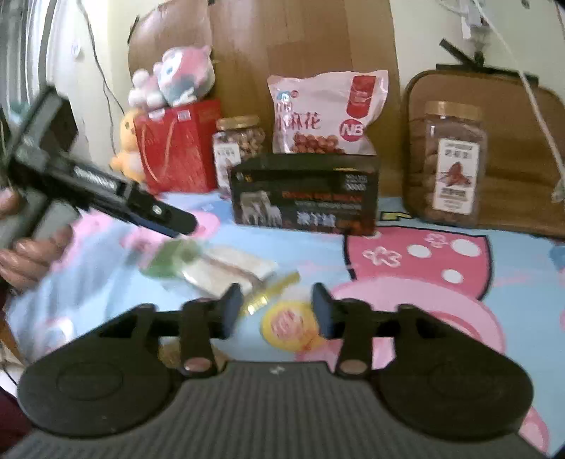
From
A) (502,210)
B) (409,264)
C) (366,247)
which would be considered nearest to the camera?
(409,264)

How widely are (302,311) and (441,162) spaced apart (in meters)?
0.25

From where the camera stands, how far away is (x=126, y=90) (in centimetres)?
68.4

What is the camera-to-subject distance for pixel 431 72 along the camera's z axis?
0.35 m

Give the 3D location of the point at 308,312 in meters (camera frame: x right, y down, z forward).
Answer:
(0.026, 0.071, 0.211)

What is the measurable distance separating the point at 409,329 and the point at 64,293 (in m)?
0.37

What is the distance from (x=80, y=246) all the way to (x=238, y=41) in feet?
1.73

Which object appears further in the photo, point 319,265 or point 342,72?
point 342,72

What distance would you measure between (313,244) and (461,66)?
0.41 metres

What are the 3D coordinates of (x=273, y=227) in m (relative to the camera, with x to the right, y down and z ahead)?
(-0.004, 0.002, 0.362)

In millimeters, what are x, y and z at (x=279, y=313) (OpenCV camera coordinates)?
(3, 73, 213)

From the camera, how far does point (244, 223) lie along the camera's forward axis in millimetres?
376

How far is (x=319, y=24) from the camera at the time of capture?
1.296ft

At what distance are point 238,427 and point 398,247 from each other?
0.29 metres

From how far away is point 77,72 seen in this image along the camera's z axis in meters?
0.58

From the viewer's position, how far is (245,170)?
1.122 ft

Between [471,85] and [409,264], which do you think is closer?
[409,264]

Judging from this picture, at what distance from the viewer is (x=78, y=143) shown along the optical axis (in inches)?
27.67

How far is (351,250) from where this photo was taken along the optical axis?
290 mm

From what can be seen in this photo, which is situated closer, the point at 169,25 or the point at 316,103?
the point at 316,103

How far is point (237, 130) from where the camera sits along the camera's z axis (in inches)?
18.31

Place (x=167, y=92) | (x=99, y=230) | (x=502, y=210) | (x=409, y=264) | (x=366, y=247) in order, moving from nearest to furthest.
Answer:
1. (x=409, y=264)
2. (x=366, y=247)
3. (x=502, y=210)
4. (x=99, y=230)
5. (x=167, y=92)

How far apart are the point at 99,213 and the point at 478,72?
0.81 m
